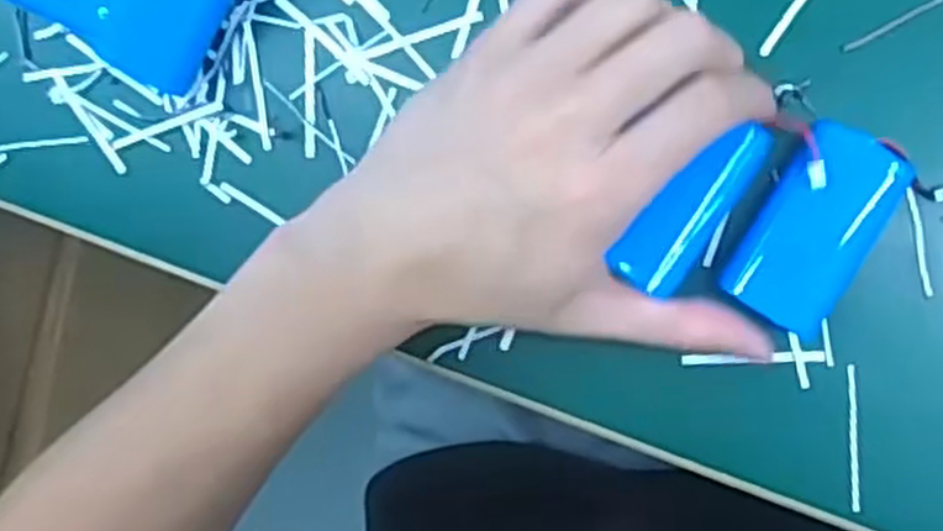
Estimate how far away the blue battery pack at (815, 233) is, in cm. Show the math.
Edge pixels: (873, 137), (757, 321)
Actual size ~ 7.3 cm
Size in the image = sqrt((873 - 757)**2 + (321 - 137)**2) = 218 px
Focal length ~ 980 px
Distance from the camera = focal length * actual size / size in the image = 980 * 7.3 / 218 = 32.8 cm
